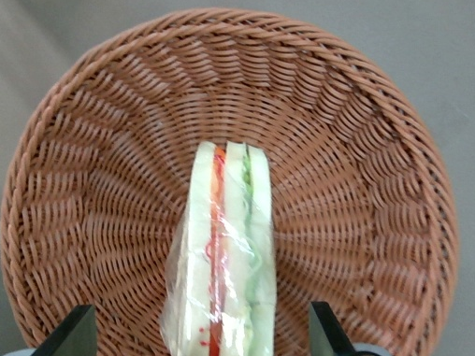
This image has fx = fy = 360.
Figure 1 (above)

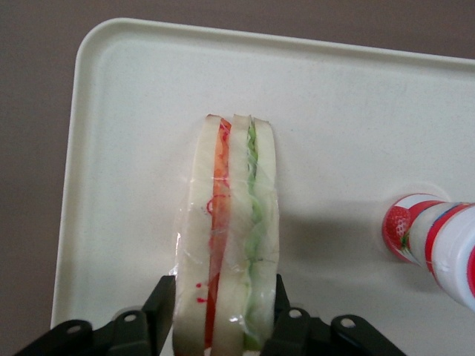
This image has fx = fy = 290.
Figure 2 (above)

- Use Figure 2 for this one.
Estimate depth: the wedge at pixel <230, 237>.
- 5.0 inches.
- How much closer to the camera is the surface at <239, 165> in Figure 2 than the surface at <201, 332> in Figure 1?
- 1.1 inches.
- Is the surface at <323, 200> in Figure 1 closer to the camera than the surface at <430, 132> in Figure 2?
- No.
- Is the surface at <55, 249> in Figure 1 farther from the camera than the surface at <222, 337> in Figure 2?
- Yes.
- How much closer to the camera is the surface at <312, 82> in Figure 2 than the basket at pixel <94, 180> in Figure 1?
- 3.0 inches.
